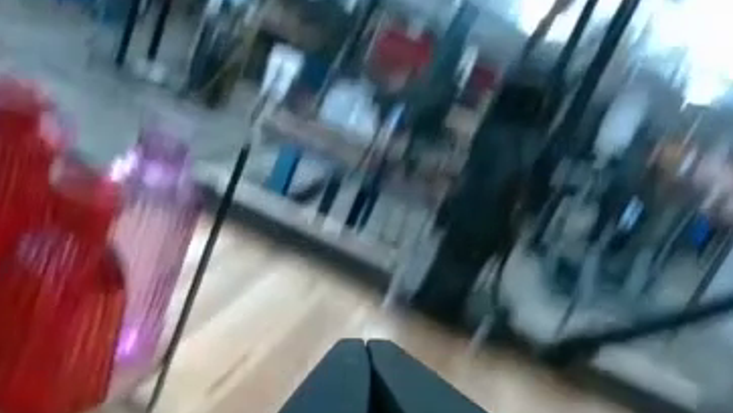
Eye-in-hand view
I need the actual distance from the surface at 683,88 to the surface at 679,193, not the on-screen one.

That's roughly 25.8 inches.

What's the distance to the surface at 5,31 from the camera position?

Estimated at 207.2 inches.

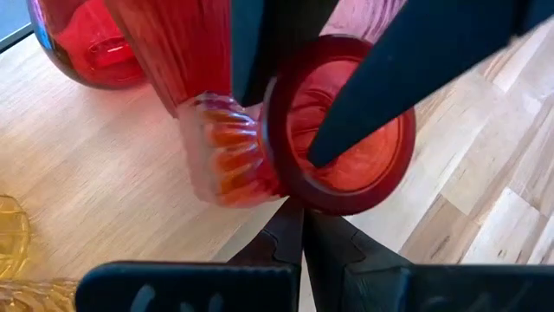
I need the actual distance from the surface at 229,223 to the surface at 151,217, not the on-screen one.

That's roughly 1.8 inches.

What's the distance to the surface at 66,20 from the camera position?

Estimated at 5.3 inches.

